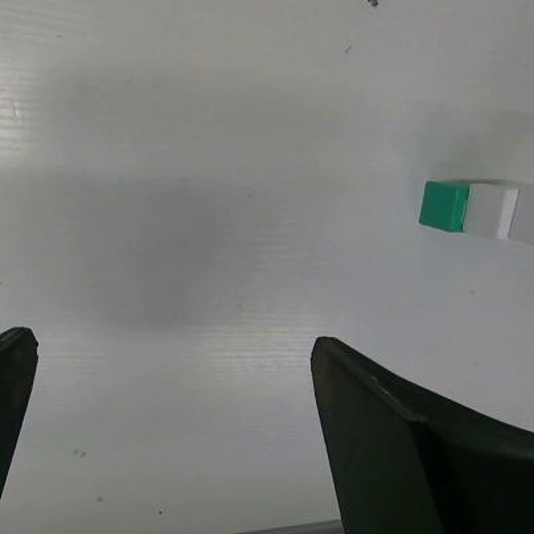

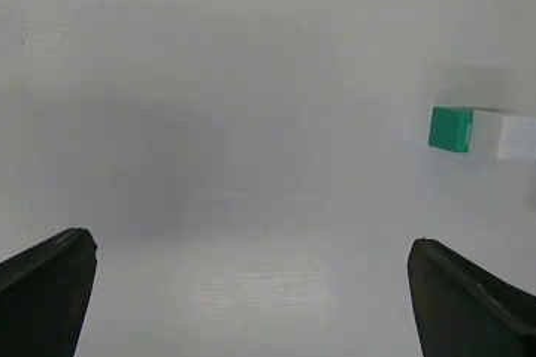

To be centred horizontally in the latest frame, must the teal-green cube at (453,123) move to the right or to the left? left
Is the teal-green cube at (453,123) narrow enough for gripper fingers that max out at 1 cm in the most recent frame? no
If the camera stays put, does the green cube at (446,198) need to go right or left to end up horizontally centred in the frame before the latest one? left
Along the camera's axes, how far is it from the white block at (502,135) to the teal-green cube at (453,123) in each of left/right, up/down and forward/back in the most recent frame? 2.4 cm to the left, then 1.1 cm up, then 2.8 cm forward
